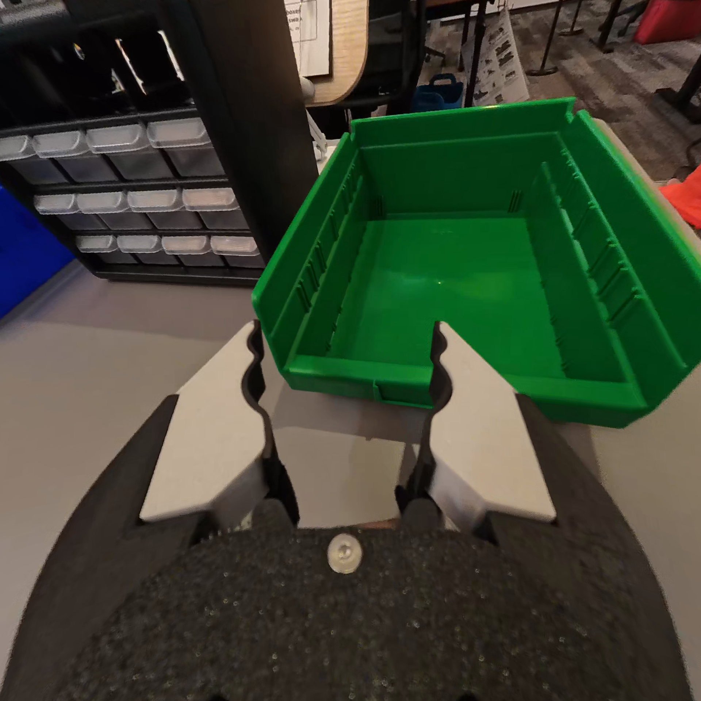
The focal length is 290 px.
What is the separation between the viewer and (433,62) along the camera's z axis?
321.4cm

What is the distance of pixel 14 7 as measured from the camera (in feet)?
0.577

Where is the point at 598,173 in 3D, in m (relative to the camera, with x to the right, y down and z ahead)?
(0.180, -0.129, 0.214)

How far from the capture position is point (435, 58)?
10.840 ft

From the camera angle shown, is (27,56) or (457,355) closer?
(457,355)

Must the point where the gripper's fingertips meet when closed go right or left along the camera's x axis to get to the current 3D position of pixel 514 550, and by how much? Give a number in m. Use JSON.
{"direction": "right", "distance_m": 0.031}

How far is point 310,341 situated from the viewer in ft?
0.737

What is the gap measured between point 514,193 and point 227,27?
0.993 ft

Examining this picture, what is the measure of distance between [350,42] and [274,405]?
398mm

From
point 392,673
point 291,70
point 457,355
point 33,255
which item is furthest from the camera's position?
point 33,255

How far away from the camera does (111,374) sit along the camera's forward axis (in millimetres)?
280

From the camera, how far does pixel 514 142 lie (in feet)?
0.988

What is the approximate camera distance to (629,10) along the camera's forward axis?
294.8 centimetres

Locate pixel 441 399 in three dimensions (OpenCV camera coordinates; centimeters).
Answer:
(3.0, 1.7, 9.8)

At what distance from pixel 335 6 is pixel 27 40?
0.941 ft

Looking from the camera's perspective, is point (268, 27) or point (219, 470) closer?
point (219, 470)

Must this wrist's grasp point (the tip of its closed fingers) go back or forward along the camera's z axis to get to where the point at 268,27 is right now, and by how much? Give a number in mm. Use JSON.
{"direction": "forward", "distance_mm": 83}

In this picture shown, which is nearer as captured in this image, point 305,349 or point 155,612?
point 155,612

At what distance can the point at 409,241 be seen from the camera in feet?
1.128

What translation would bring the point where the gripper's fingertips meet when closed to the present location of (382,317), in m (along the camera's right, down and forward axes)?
(0.031, -0.016, 0.126)

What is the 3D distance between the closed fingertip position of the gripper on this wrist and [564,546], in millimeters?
118

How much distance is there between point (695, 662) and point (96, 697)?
0.224m

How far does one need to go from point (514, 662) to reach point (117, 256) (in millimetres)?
457

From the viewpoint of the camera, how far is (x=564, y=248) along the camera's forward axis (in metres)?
0.239

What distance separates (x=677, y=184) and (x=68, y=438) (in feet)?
6.959

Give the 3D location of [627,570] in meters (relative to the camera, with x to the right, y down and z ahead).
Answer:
(0.048, 0.038, 0.051)

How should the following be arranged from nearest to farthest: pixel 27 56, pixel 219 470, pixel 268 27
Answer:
pixel 219 470 < pixel 27 56 < pixel 268 27
